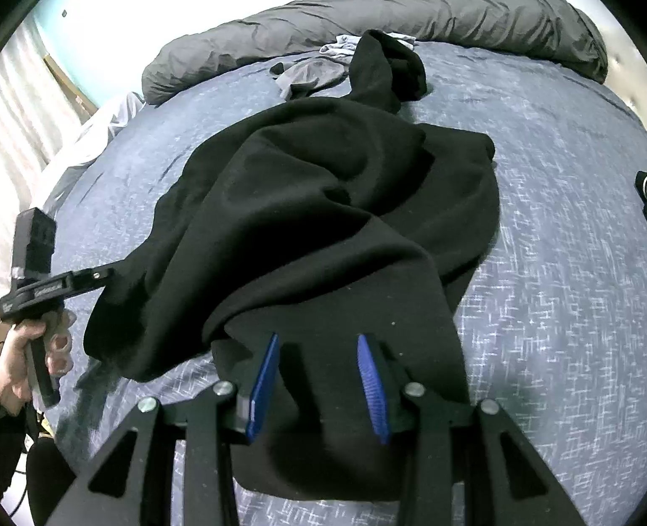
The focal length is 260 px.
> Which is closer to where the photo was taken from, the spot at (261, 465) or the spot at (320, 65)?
the spot at (261, 465)
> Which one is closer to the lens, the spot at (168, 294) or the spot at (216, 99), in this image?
the spot at (168, 294)
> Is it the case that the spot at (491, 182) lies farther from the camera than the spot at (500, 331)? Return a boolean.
true
